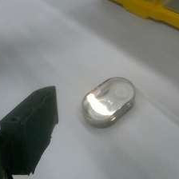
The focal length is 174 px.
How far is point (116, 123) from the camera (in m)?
0.18
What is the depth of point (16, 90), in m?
0.23
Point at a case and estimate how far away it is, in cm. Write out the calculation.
Location: (109, 101)
Opposite edges: (85, 119), (132, 84)
Apparent span = √((132 − 85)² + (119 − 84)²) = 59 px
Actual span ≈ 6.3 cm
Distance = focal length × actual span ÷ apparent span = 174 × 6.3 ÷ 59 = 18.6 cm
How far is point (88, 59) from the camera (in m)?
0.25
